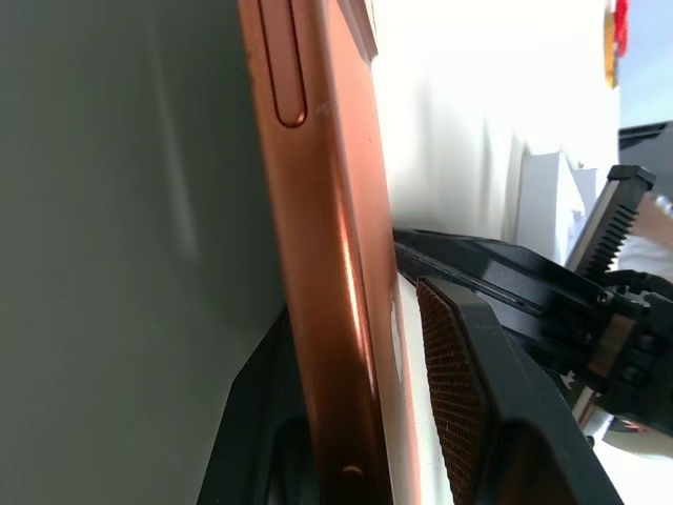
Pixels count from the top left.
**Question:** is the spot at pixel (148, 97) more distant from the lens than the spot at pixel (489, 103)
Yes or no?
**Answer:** No.

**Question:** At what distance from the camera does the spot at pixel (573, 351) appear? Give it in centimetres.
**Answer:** 12.9

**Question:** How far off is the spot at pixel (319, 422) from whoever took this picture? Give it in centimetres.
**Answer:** 5.7

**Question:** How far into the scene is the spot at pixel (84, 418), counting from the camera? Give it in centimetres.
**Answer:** 7.5

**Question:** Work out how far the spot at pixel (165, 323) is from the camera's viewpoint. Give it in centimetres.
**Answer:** 8.6

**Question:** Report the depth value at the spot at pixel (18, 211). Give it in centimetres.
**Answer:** 6.8

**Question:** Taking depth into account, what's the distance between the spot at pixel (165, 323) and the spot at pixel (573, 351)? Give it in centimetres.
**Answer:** 11.9

